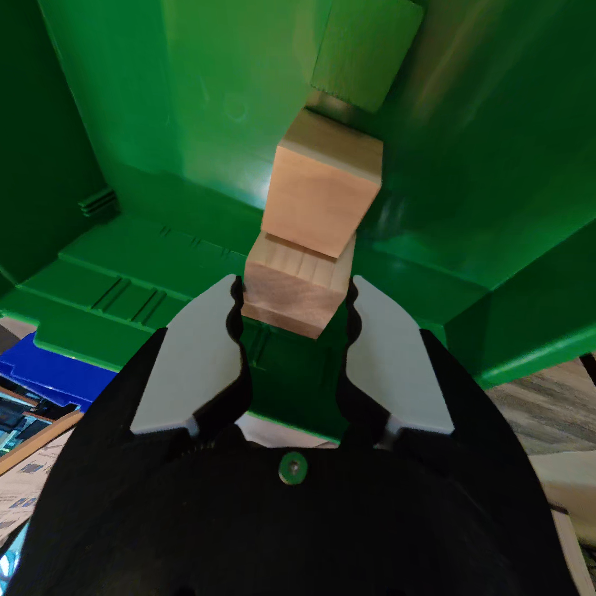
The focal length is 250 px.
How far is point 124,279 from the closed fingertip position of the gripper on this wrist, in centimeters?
10.8

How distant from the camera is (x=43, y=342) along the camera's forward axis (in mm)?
128

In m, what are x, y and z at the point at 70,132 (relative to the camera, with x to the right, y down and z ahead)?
(-0.123, -0.089, 0.135)

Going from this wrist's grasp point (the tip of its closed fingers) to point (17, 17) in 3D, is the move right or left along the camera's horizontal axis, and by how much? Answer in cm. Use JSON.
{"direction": "left", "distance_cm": 11.2}

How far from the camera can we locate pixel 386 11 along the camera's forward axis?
0.068m

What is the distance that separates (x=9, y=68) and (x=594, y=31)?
0.214m

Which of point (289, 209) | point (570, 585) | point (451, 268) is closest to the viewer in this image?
point (570, 585)

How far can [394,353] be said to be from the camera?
0.080 metres

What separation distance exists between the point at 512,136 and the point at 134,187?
0.202 m

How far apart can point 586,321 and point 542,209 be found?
0.174 ft

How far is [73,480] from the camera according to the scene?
0.052 m

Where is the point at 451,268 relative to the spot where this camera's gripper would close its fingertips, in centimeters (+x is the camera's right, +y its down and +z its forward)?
(9.4, -0.8, 0.8)

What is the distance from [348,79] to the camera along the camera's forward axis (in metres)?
0.080

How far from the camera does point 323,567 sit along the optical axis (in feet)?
0.126

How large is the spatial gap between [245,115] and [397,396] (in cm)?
13.3

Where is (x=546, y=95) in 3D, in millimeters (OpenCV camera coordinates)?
(89, -72, 89)

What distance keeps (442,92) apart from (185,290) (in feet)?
0.527

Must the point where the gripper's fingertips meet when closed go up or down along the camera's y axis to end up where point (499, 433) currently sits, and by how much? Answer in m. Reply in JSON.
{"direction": "down", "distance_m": 0.042}

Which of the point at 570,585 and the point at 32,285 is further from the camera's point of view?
the point at 32,285

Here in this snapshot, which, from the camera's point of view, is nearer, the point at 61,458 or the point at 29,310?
the point at 61,458

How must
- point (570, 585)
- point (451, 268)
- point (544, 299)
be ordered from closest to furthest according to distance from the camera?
point (570, 585) < point (544, 299) < point (451, 268)

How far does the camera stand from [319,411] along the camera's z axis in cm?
14.0

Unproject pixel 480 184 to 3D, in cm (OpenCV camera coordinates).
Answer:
(8.4, -5.2, 11.5)

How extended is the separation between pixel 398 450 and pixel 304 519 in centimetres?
3.2

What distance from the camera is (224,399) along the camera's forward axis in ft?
0.222

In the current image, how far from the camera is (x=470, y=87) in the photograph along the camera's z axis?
9.2 cm

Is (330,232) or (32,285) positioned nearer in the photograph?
(330,232)
